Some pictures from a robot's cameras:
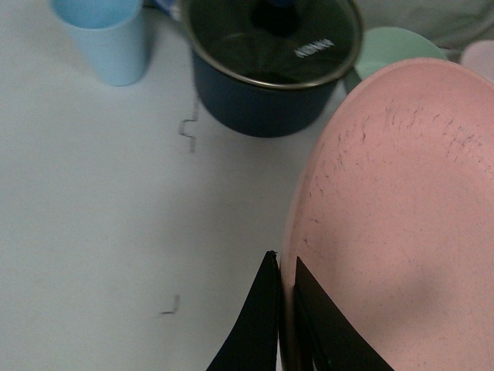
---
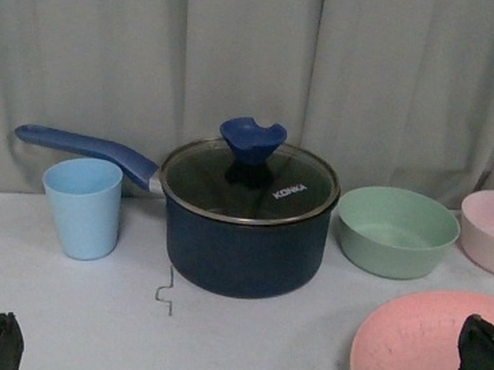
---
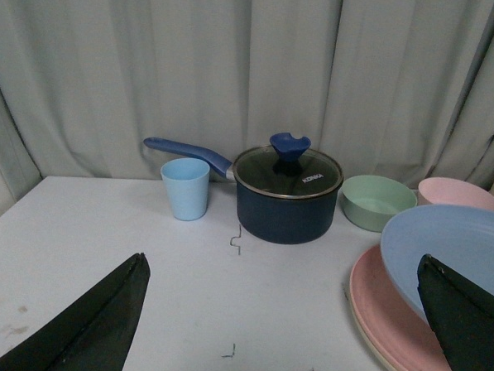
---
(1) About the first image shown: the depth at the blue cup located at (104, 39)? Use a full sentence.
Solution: The estimated depth of the blue cup located at (104, 39) from the camera is 10.7 in.
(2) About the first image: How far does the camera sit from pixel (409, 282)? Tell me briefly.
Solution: The distance between the lens and pixel (409, 282) is 5.6 in.
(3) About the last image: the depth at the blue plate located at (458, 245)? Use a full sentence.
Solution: The distance between the lens and the blue plate located at (458, 245) is 16.4 in.
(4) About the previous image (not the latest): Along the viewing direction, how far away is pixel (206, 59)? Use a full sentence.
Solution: The estimated depth of pixel (206, 59) from the camera is 21.0 in.
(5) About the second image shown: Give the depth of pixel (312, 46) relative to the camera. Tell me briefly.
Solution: Pixel (312, 46) lies at roughly 21.3 in from the camera.
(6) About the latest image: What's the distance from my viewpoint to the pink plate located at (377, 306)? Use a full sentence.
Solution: From the lens, the pink plate located at (377, 306) is about 15.1 in away.
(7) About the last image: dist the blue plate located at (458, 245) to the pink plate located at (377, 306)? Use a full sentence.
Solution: Taking depth into account, the blue plate located at (458, 245) and the pink plate located at (377, 306) are 5.4 in apart.
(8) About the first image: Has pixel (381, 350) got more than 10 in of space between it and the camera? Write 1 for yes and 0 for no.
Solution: 0
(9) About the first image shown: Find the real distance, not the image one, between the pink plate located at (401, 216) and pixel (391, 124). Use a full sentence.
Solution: The distance separating the pink plate located at (401, 216) and pixel (391, 124) is roughly 1.8 in.
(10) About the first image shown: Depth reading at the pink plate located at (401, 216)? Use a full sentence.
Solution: From where the picture was taken, the pink plate located at (401, 216) is about 5.8 in away.
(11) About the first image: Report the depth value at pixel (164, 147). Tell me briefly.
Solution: Measured from the camera, pixel (164, 147) is 12.6 in away.
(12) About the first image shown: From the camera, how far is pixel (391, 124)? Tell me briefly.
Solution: Pixel (391, 124) is at a depth of 6.1 in.
